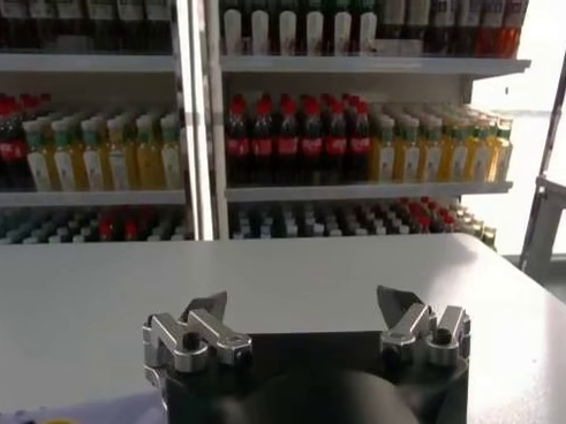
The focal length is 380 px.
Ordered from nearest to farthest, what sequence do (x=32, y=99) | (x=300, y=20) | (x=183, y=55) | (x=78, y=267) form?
(x=78, y=267) < (x=183, y=55) < (x=300, y=20) < (x=32, y=99)

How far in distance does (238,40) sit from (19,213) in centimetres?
94.9

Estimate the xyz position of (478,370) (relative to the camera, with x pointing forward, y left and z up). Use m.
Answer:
(0.339, -0.179, -0.144)

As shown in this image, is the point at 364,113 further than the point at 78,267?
Yes

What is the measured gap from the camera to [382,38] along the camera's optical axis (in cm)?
106.8

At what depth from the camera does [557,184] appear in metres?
0.937

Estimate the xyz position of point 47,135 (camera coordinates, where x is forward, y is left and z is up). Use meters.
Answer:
(1.082, 0.655, 0.213)

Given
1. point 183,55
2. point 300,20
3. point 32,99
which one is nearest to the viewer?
point 183,55

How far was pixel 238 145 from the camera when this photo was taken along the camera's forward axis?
3.554 feet

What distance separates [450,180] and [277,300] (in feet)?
2.942

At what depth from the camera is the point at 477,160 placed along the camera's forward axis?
3.724 ft

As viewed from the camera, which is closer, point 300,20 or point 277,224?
point 300,20

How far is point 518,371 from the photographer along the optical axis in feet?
1.103

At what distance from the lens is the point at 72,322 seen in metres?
0.410

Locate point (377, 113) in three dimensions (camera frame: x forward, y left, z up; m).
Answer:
(1.164, -0.290, 0.301)

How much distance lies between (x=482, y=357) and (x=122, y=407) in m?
0.317

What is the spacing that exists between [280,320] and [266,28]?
0.871 meters

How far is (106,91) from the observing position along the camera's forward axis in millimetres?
1342

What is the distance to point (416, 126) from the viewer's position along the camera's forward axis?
109.8 cm

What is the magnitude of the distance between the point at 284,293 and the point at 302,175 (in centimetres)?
71.0

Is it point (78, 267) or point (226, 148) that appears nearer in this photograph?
point (78, 267)

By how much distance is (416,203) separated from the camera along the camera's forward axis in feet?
4.303

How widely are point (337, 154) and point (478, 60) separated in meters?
0.474
